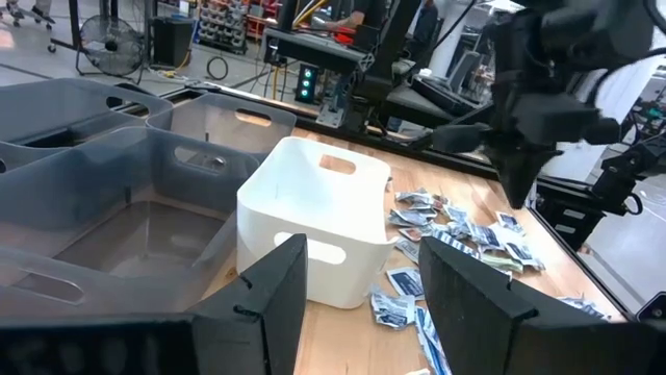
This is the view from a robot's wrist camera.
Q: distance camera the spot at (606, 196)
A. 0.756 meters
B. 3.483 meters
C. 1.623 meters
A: A.
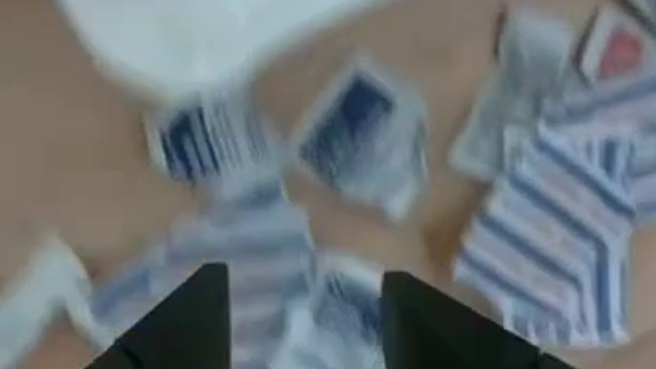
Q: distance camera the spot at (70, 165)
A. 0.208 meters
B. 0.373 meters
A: A.
